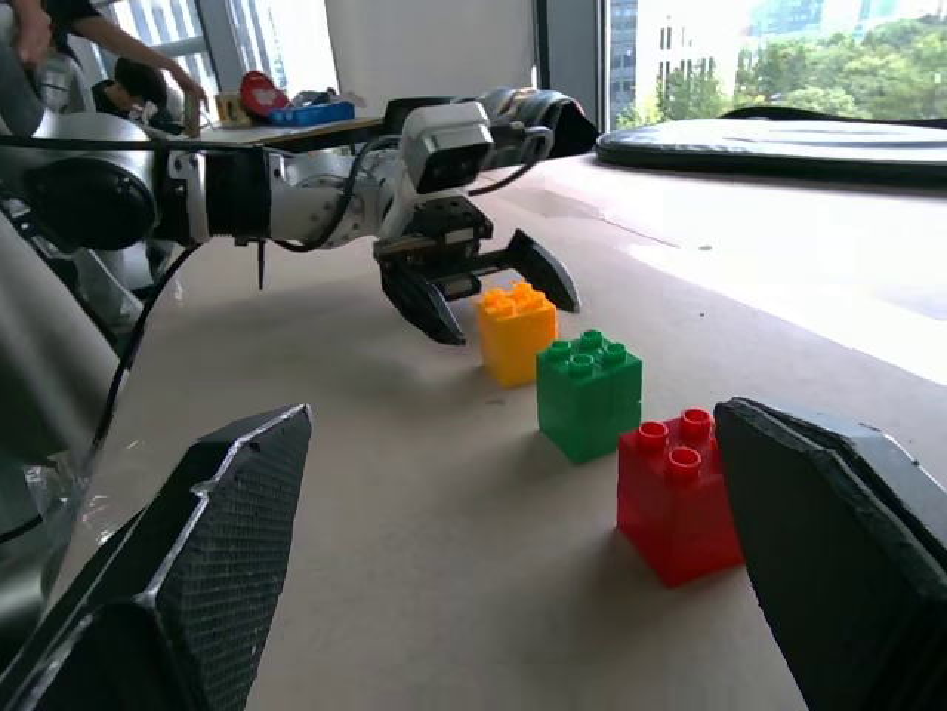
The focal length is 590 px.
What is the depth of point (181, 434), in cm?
27.8
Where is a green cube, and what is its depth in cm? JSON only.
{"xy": [589, 376], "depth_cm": 21.5}
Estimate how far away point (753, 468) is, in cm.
8.7
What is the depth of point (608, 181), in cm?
65.1
